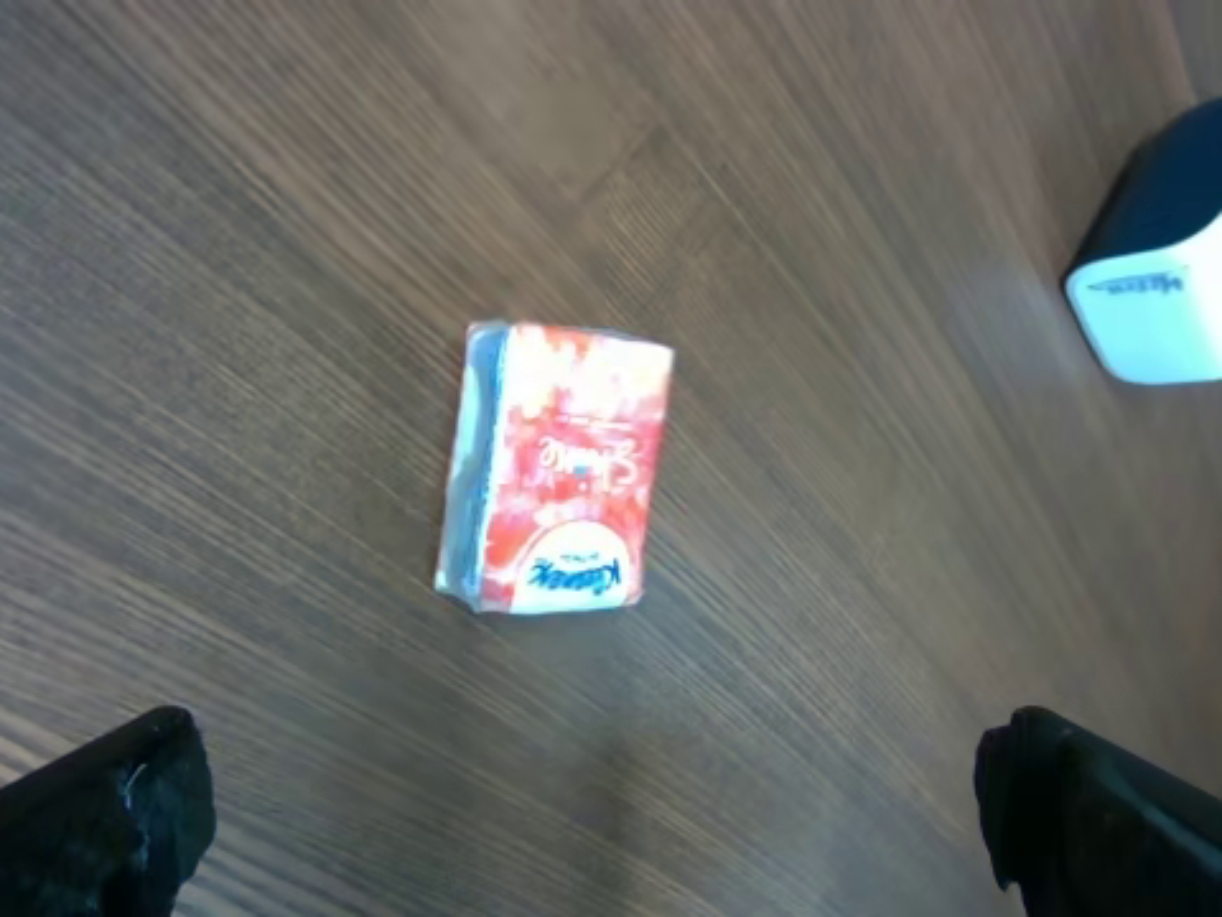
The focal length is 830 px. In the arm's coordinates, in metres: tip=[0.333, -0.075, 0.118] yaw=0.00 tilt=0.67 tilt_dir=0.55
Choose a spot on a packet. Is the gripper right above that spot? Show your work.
Packet: pixel (563, 403)
Going straight down, the gripper lands at: (303, 535)
Gap right in the image ≈ 0.058 m
Gap up in the image ≈ 0.033 m
Image right, in the arm's axes = (cos(yaw), sin(yaw)) = (cos(0.00), sin(0.00)) = (1.000, 0.000)
Image up, in the arm's axes = (-sin(yaw), cos(yaw)) = (0.000, 1.000)
Move = gap right × image right + gap up × image up = 0.058 × (1.000, 0.000) + 0.033 × (0.000, 1.000) = (0.058, 0.033) m
Target = tip + move = (0.333, -0.075) + (0.058, 0.033) = (0.391, -0.042) m
Length of the move = √(0.058² + 0.033²) = 0.067 m
Lined up (within 0.02 m)? 0.067 ≥ 0.02, so no
